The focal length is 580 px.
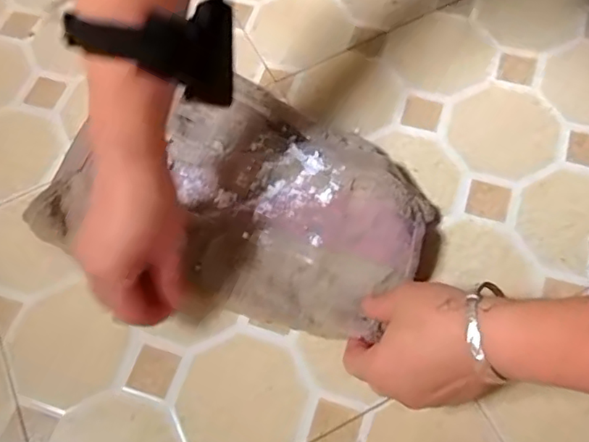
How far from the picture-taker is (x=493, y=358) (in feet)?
1.036

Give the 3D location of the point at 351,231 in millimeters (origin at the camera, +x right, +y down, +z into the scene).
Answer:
(43, 8, 436)

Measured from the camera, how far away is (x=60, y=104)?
549 millimetres

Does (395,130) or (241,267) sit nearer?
(241,267)

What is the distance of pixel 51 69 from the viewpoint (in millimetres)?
565

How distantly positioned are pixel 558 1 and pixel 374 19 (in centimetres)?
17.8

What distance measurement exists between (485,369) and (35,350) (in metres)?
0.331

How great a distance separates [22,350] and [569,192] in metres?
0.452

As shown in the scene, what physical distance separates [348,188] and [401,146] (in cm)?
8.3

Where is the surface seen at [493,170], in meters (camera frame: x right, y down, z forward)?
(0.168, -0.042, 0.485)

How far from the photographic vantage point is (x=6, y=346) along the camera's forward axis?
0.450 metres

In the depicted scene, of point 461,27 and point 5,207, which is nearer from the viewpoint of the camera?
point 5,207

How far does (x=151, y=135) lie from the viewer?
1.167 feet

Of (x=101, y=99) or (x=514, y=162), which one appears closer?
(x=101, y=99)

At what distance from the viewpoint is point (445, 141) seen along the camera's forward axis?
49.8cm

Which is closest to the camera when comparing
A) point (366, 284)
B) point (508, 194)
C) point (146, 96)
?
point (146, 96)

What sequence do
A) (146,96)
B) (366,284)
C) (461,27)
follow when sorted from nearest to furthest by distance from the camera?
(146,96) < (366,284) < (461,27)

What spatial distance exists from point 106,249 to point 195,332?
0.114 m

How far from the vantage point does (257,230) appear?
46.5 centimetres

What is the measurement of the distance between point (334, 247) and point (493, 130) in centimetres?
18.5

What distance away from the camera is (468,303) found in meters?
0.330

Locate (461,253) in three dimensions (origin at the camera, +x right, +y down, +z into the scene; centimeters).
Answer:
(13.2, 2.5, 45.4)

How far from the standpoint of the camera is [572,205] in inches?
18.43
